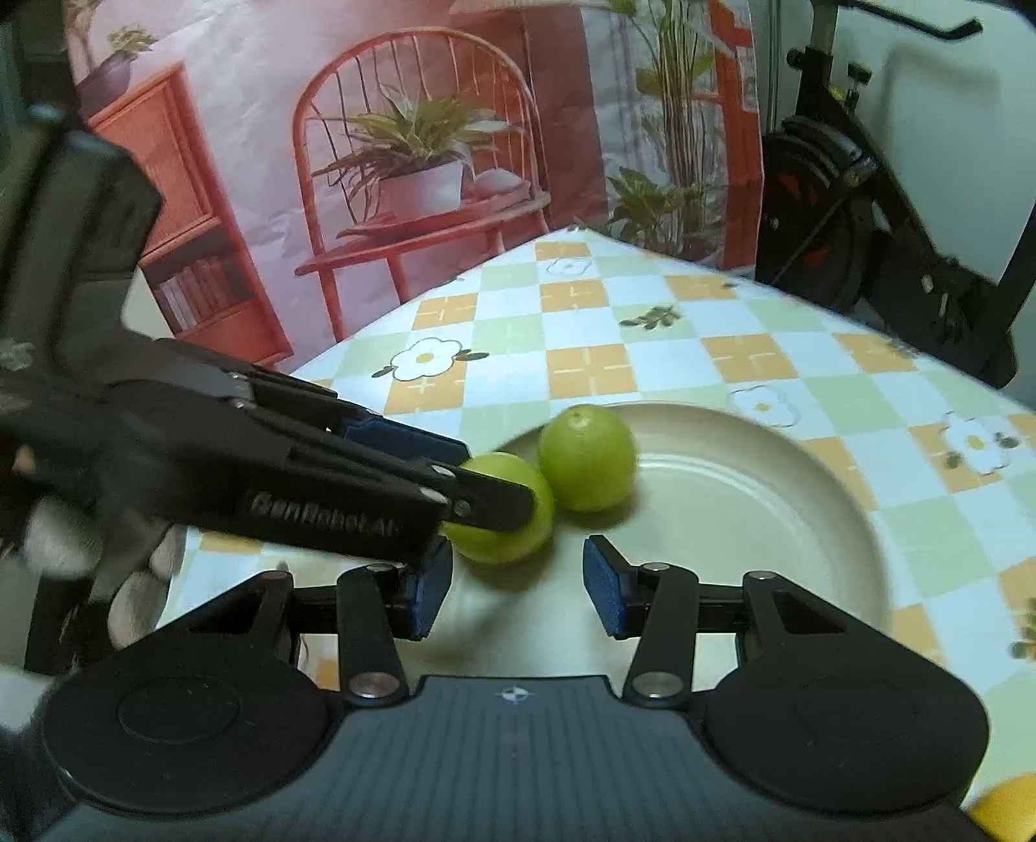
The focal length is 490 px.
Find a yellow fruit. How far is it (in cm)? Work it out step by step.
Location: (588, 451)
Opposite edges: (587, 404), (587, 512)
Size in the image = 512 − 404 = 108 px
Real size ≈ 4.6 cm
Depth = focal length × real size ÷ size in the image = 490 × 4.6 ÷ 108 = 20.9 cm
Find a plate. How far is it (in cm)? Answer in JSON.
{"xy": [728, 498], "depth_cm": 20.3}
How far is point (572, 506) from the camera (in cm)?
20.6
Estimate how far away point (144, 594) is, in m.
0.117
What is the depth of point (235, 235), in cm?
65.4
